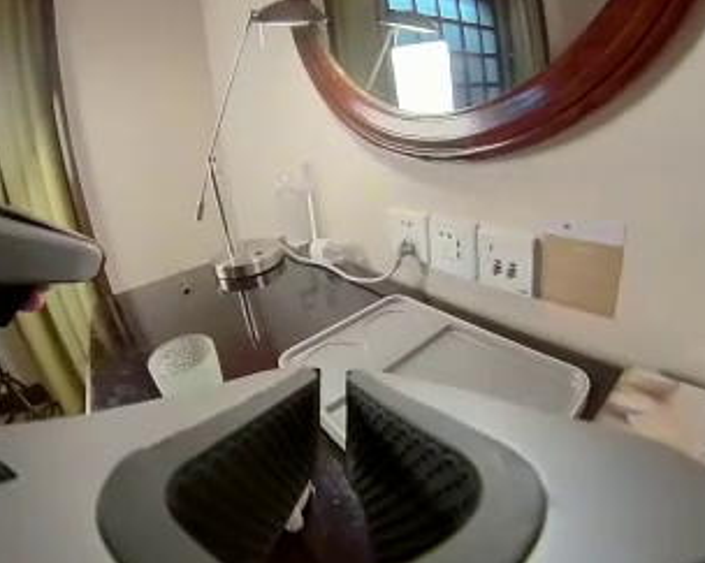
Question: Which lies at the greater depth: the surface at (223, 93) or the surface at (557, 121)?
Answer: surface at (223, 93)

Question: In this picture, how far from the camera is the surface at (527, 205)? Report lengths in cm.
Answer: 41.7

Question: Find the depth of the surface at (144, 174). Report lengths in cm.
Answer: 117.6

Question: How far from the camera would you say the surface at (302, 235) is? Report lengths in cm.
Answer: 91.6

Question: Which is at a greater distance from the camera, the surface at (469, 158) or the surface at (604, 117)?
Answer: surface at (469, 158)

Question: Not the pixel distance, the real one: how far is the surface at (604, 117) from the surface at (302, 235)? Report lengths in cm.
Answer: 74.0

